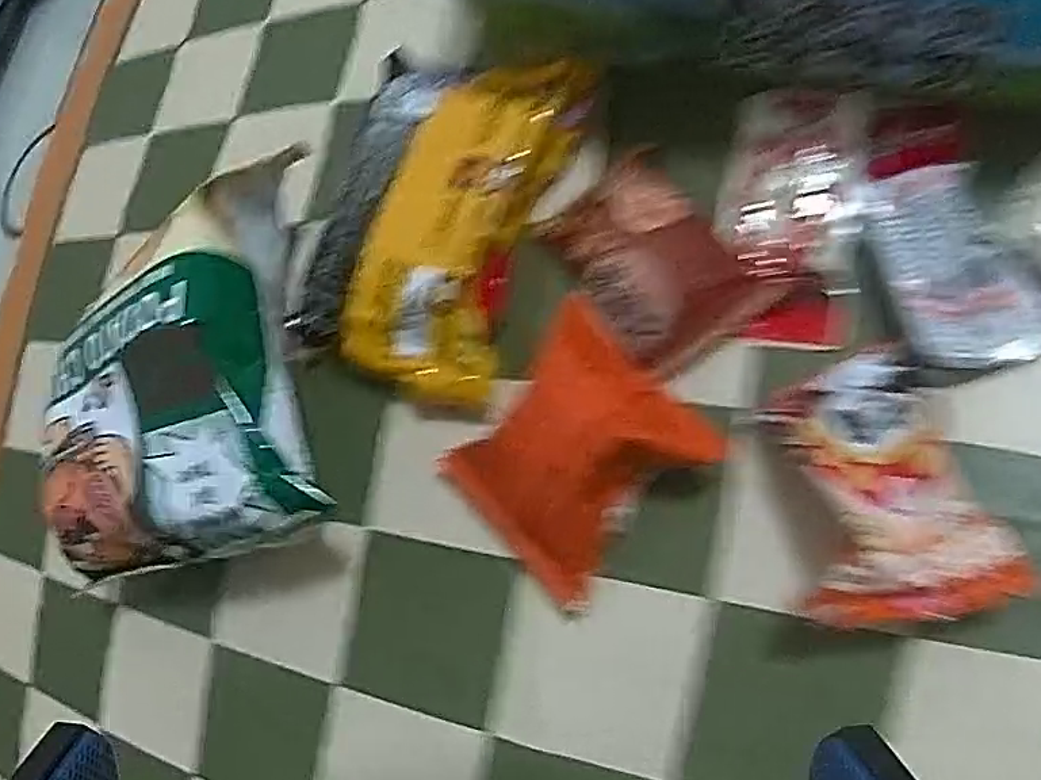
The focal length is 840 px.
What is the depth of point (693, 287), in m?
0.308
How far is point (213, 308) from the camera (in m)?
0.320
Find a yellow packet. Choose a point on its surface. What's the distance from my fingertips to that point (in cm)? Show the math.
Where the fingertips would meet: at (467, 722), depth ≈ 12.9 cm
Yellow packet: at (455, 237), depth ≈ 32.5 cm
Forward = object depth − fingertip depth = 32.5 − 12.9 = 19.6 cm
Right of the fingertips ≈ -0.3 cm
Down from the fingertips ≈ -13.8 cm
Straight-line distance = √(forward² + right² + down²) = √(19.6² + (-0.3)² + (-13.8)²) = 24.0 cm
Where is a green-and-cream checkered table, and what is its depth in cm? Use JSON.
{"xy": [604, 765], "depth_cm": 31.1}
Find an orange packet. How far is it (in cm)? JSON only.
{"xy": [577, 440], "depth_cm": 28.9}
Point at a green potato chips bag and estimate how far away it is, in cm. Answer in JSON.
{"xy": [171, 413], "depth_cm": 32.3}
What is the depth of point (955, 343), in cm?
26.4
